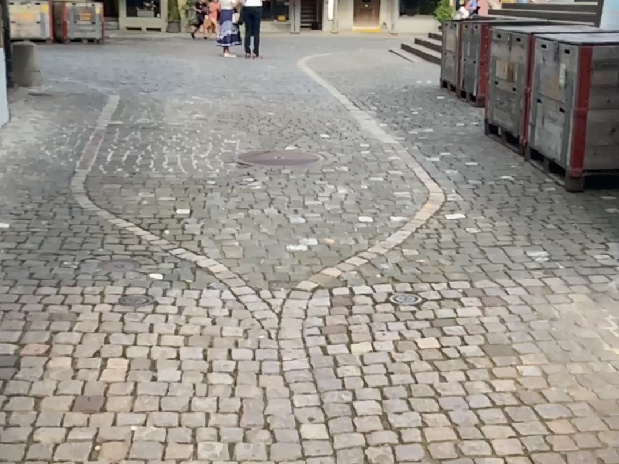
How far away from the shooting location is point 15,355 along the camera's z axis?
3.32 m

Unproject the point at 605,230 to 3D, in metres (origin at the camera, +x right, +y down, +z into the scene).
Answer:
(1.58, -0.01, 4.86)

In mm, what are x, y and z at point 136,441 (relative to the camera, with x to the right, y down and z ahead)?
(-531, 643, 2792)

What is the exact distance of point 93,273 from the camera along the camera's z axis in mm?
4201

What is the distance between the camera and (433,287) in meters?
4.13

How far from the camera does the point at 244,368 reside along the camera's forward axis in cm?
333

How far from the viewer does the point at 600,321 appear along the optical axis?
147 inches

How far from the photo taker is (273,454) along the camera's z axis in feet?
9.07

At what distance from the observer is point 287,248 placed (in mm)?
4655

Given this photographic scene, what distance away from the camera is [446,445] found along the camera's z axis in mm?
2812

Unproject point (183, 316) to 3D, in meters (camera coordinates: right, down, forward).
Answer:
(-0.52, 0.35, 3.79)

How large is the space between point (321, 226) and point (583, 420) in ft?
7.47

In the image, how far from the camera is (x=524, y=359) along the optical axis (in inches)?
134
